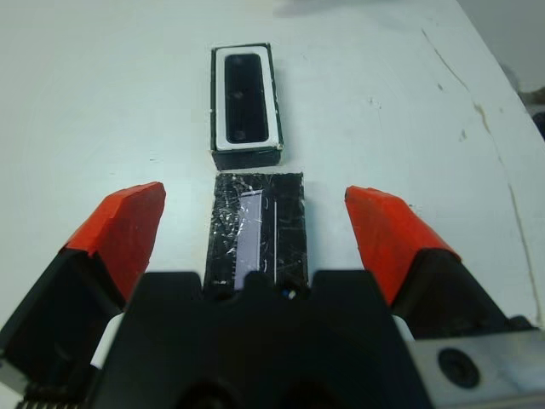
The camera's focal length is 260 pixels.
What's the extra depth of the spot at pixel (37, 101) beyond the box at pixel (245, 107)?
roughly 39 millimetres
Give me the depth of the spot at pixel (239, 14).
roughly 261 millimetres
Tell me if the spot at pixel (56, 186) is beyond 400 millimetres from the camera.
no
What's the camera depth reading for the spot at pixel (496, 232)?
roughly 161 millimetres
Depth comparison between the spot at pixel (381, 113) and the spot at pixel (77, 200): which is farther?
the spot at pixel (381, 113)
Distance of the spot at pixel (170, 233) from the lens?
roughly 168 millimetres
